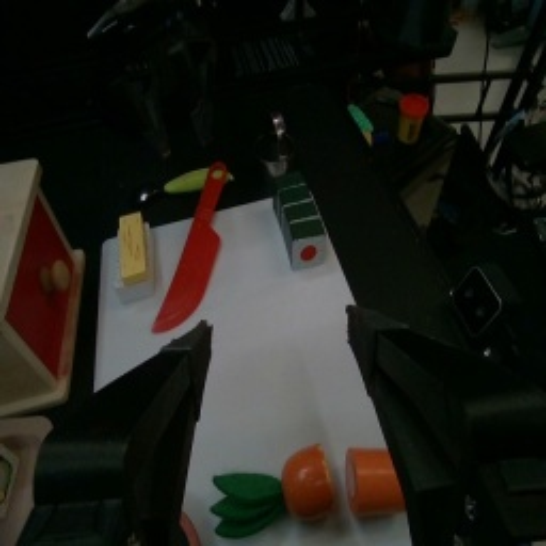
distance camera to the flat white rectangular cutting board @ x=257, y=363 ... 0.325 m
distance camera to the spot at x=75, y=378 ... 0.321 m
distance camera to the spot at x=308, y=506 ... 0.240 m
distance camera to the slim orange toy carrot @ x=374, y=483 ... 0.237 m
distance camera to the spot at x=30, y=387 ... 0.293 m
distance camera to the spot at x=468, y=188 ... 1.382 m
